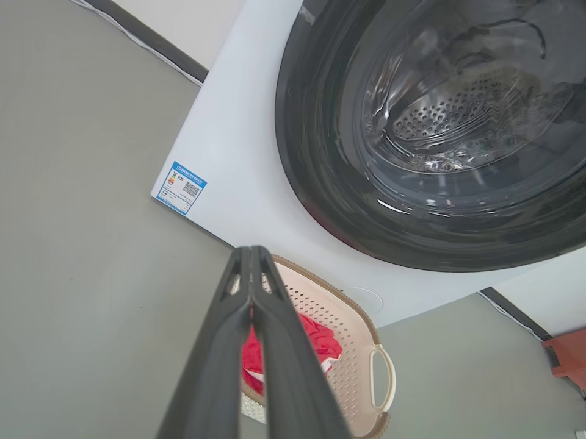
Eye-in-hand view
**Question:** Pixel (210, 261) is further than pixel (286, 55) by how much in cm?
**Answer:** 25.0 centimeters, approximately.

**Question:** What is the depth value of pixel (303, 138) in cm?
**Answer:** Estimated at 41.4 centimeters.

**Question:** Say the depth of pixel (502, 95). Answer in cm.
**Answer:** I'd estimate 40.2 centimeters.

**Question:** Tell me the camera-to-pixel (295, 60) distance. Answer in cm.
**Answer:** The camera is 34.6 centimeters from pixel (295, 60).

